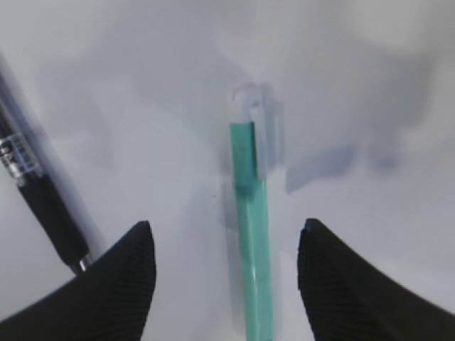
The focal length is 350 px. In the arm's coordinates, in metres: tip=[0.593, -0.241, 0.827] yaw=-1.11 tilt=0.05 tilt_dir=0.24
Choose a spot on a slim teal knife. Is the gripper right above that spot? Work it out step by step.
Slim teal knife: at (252, 214)
Where the gripper would land: (223, 187)
Error right in the picture ~ 0.012 m
Error up in the picture ~ -0.007 m
Picture right, in the arm's axes = (cos(yaw), sin(yaw)) = (cos(-1.11), sin(-1.11)) = (0.445, -0.896)
Picture up, in the arm's axes = (-sin(yaw), cos(yaw)) = (0.896, 0.445)
Move = error right * picture right + error up * picture up = 0.012 * (0.445, -0.896) + (-0.007) * (0.896, 0.445) = (-0.001, -0.014) m
Target = tip + move = (0.593, -0.241) + (-0.001, -0.014) = (0.592, -0.255) m
Distance to move = sqrt((-0.001)**2 + (-0.014)**2) = 0.014 m
Lined up (within 0.02 m)? 0.014 < 0.02, so yes
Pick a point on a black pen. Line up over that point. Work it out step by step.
Black pen: at (39, 206)
Where the gripper would land: (223, 187)
Error right in the picture ~ -0.074 m
Error up in the picture ~ -0.003 m
Picture right, in the arm's axes = (cos(yaw), sin(yaw)) = (cos(-1.11), sin(-1.11)) = (0.445, -0.896)
Picture up, in the arm's axes = (-sin(yaw), cos(yaw)) = (0.896, 0.445)
Move = error right * picture right + error up * picture up = -0.074 * (0.445, -0.896) + (-0.003) * (0.896, 0.445) = (-0.036, 0.065) m
Target = tip + move = (0.593, -0.241) + (-0.036, 0.065) = (0.557, -0.176) m
Distance to move = sqrt((-0.036)**2 + 0.065**2) = 0.074 m
Already lined up (within 0.02 m)? 0.074 >= 0.02, so no
